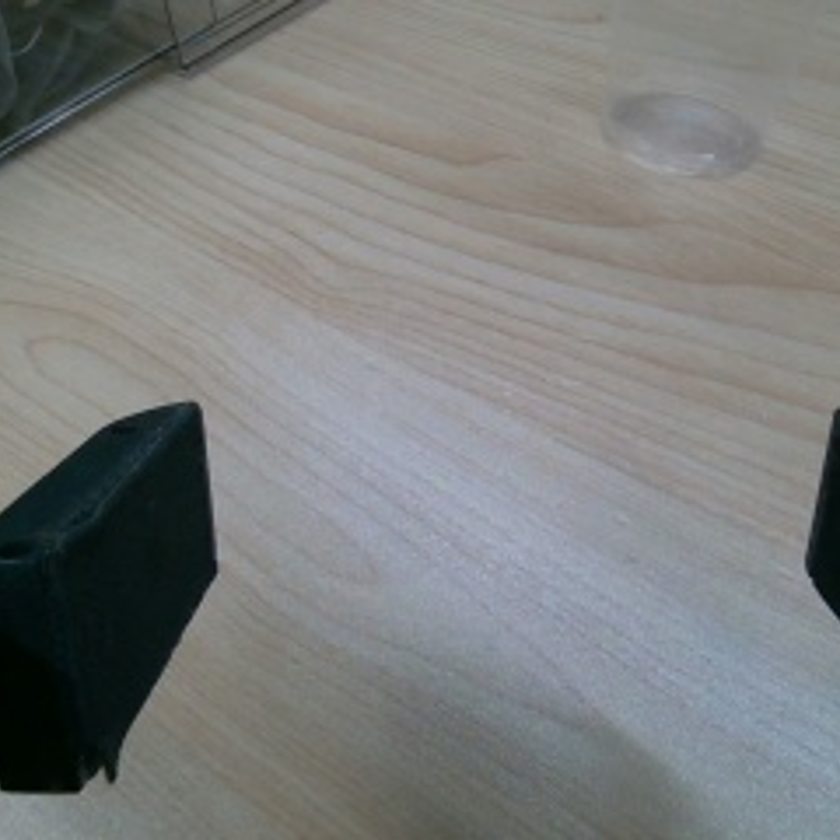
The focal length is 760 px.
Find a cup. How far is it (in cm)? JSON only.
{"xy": [701, 54], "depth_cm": 19.8}
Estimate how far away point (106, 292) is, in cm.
19.1
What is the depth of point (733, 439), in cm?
16.7
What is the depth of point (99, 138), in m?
0.231
